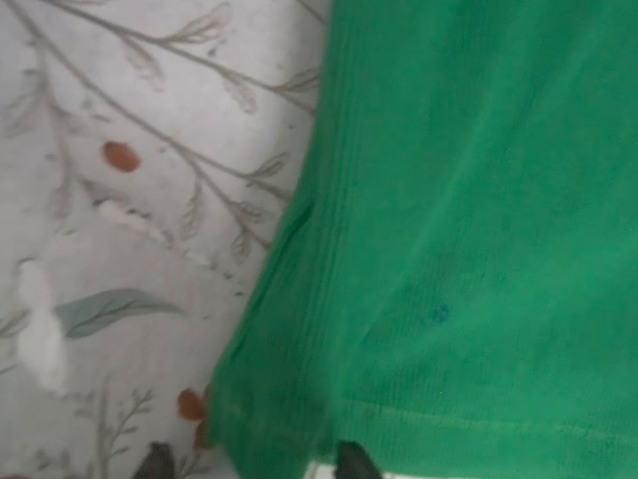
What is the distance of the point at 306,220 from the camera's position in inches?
3.76

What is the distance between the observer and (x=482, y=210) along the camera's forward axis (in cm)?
10.7

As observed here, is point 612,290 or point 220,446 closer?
point 220,446

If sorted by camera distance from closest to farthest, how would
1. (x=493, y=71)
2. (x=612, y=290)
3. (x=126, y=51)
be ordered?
(x=126, y=51) → (x=493, y=71) → (x=612, y=290)

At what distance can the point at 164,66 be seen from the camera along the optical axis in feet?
0.267

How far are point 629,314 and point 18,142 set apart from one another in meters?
0.169

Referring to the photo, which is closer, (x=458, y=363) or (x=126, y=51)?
(x=126, y=51)

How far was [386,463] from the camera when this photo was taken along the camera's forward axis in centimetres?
11.4

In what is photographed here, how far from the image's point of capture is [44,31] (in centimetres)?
7.2

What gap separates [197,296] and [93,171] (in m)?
0.036

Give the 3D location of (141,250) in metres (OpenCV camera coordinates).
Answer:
(-0.042, 0.002, 0.084)

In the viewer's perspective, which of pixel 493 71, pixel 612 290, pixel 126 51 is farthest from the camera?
pixel 612 290

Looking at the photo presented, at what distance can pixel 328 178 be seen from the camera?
0.300ft

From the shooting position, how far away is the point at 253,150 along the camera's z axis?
0.298 feet

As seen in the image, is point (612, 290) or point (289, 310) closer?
point (289, 310)

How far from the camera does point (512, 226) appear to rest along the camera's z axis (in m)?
0.110

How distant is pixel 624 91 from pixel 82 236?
0.463ft

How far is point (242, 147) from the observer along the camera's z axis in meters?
0.090

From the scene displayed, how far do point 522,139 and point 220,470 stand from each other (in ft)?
0.370

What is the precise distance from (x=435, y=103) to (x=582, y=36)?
0.042 meters

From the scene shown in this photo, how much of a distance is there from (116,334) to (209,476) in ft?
0.145

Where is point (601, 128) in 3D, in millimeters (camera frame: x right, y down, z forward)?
(72, -27, 114)

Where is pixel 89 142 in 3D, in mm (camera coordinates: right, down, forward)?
(-50, -20, 78)
